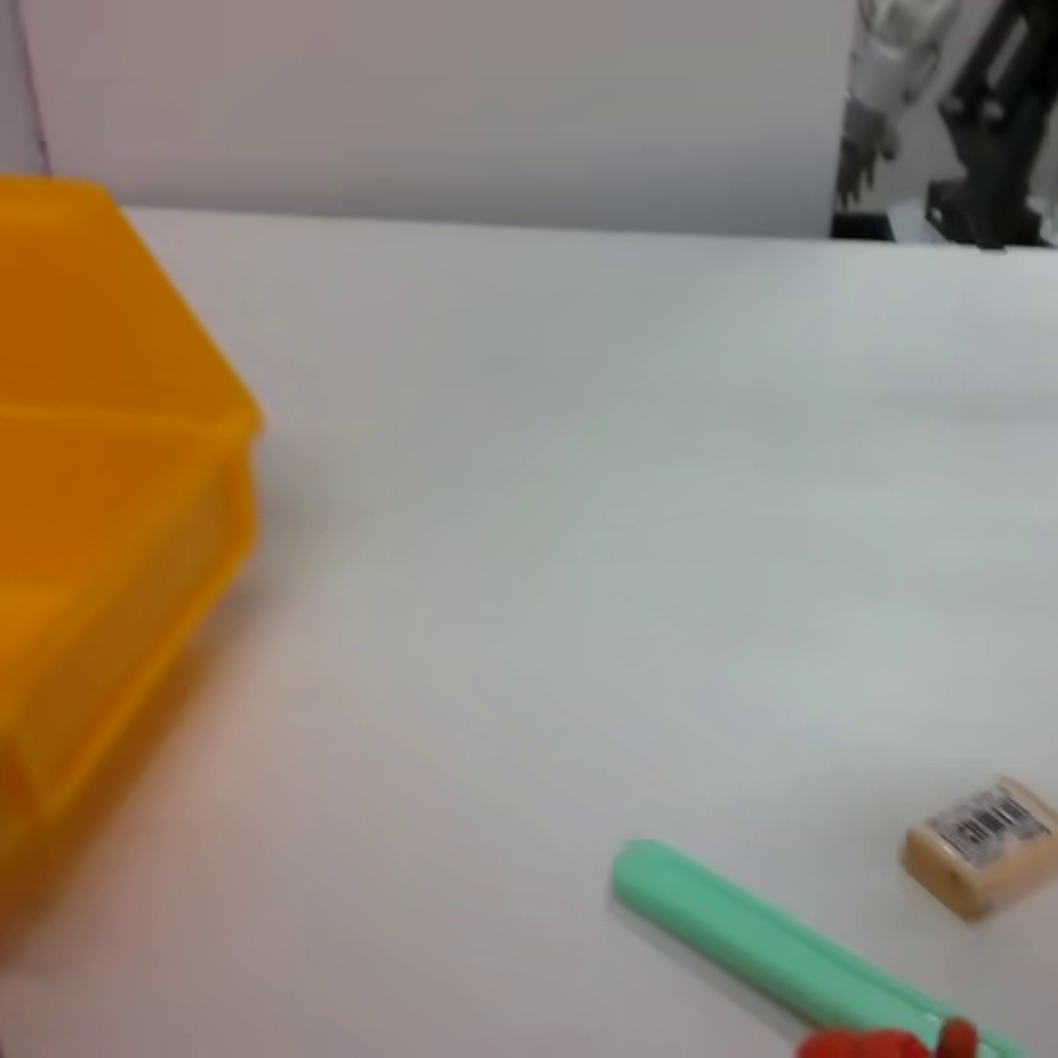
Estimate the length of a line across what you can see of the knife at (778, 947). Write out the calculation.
True span ~ 1.6 cm
Edges: (755, 988), (795, 919)
Span in pixels = sqrt((795 - 755)**2 + (988 - 919)**2) = 80 px
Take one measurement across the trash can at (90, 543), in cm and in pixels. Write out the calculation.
True span ~ 15.7 cm
Edges: (90, 186), (90, 836)
Span in pixels = 836 - 186 = 650 px
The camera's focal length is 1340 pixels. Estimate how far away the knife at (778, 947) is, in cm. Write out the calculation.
Distance from the camera = focal length * true span / span in pixels = 1340 * 1.6 / 80 = 26.8 cm
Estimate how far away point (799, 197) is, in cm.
69.4
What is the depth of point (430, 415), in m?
0.498
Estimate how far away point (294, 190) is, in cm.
69.3
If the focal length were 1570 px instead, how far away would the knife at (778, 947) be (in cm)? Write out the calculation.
Distance from the camera = focal length * true span / span in pixels = 1570 * 1.6 / 80 = 31.4 cm
